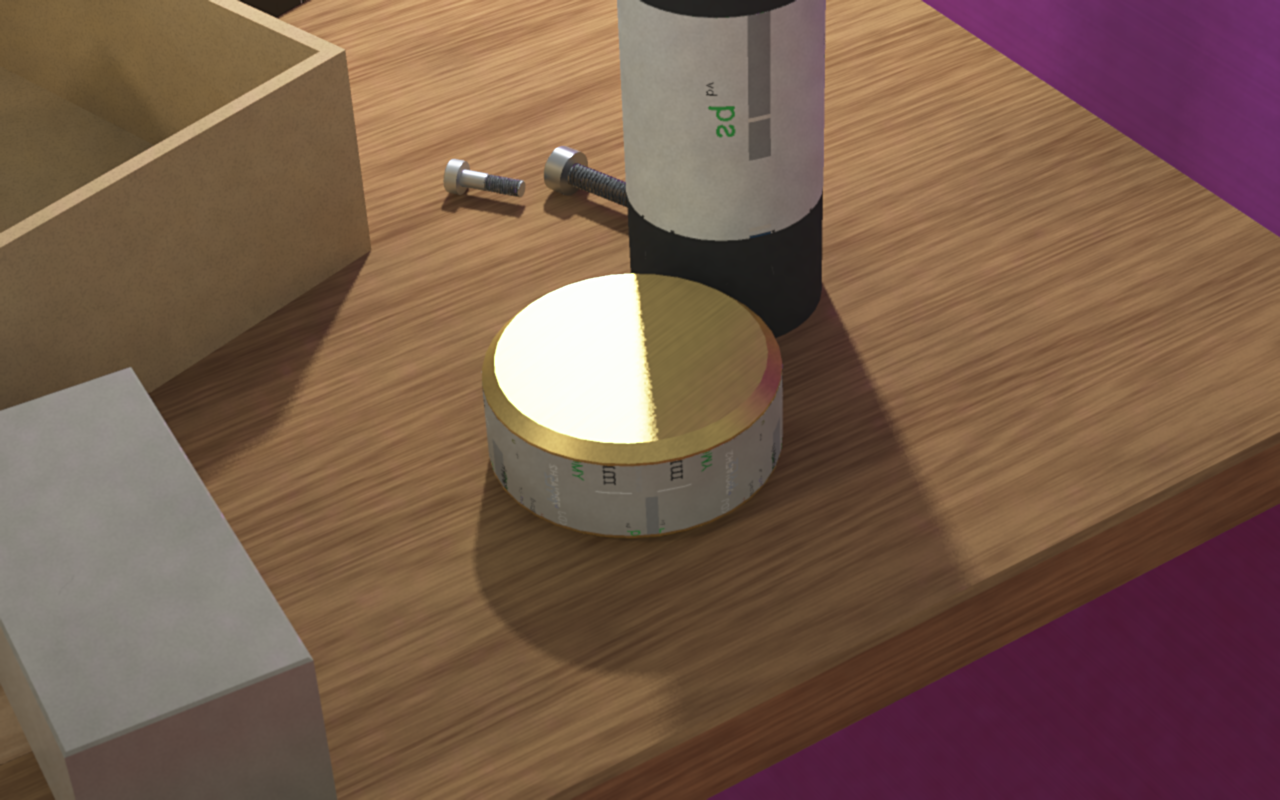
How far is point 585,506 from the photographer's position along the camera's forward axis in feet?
2.19

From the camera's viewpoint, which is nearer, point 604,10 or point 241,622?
point 241,622

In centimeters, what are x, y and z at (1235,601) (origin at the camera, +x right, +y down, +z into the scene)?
(21.3, 7.2, 87.3)

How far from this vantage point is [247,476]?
706 millimetres

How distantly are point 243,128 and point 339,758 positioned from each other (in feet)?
0.67

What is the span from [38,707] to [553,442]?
16.1 cm

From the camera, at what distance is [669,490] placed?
26.14 inches

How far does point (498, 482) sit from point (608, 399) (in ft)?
0.16

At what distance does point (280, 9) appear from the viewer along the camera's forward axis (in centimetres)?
90.9

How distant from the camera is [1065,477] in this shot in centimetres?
69.2

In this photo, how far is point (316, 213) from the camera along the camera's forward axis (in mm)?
763

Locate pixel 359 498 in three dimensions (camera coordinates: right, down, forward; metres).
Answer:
(-0.080, 0.028, 0.697)

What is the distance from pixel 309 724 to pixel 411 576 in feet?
0.30

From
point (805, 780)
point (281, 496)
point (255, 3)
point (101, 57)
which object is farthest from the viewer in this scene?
point (805, 780)

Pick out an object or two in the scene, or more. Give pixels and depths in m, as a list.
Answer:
- bolt (486, 182): 0.806 m

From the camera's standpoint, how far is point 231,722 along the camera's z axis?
573 mm

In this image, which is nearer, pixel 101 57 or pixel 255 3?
pixel 101 57

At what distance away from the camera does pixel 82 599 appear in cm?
59.3
